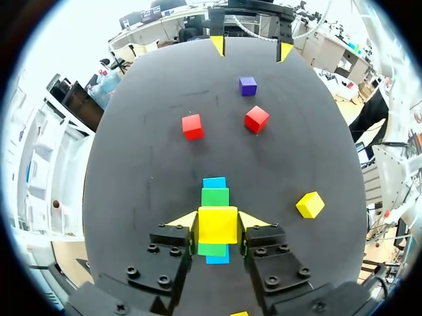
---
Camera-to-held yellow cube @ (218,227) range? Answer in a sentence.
The picture puts the held yellow cube @ (218,227) at a depth of 10.1 centimetres.

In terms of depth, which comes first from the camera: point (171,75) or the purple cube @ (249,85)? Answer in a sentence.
Checking point (171,75) against the purple cube @ (249,85), the one with less depth is the purple cube @ (249,85).

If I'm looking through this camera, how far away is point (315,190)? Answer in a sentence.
Relative to the camera, point (315,190) sits at a depth of 19.6 centimetres.

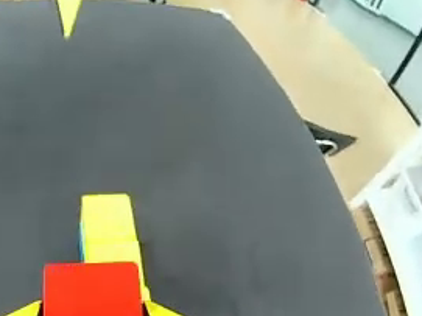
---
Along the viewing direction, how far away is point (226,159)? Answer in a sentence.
The estimated depth of point (226,159) from the camera is 38.7 centimetres.

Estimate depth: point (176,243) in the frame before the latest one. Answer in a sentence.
The estimated depth of point (176,243) in the frame before the latest one from the camera is 6.4 centimetres.

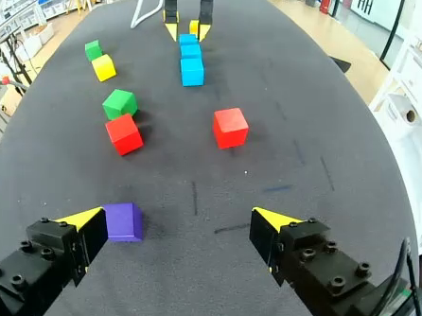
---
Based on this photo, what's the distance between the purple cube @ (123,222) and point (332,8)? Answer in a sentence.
A string stretched from the purple cube @ (123,222) to point (332,8) would measure 493.8 centimetres.

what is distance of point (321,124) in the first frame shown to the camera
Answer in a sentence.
From the lens, point (321,124) in the first frame shown is about 23.9 centimetres away.

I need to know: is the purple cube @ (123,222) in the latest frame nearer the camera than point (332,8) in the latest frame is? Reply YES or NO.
YES

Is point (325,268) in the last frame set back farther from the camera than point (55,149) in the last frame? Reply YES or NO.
NO

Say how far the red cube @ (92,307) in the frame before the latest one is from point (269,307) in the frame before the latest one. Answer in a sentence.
Taking depth into account, the red cube @ (92,307) in the frame before the latest one and point (269,307) in the frame before the latest one are 24.3 centimetres apart.

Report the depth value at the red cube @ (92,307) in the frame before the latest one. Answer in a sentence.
The red cube @ (92,307) in the frame before the latest one lies at roughly 8.6 centimetres from the camera.

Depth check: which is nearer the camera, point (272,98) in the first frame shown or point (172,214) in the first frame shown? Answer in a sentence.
Of point (272,98) in the first frame shown and point (172,214) in the first frame shown, nearest the camera position is point (172,214) in the first frame shown.

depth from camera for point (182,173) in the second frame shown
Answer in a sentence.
The z-distance from the camera to point (182,173) in the second frame shown is 34.9 centimetres.

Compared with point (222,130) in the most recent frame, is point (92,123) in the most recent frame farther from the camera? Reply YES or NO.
YES

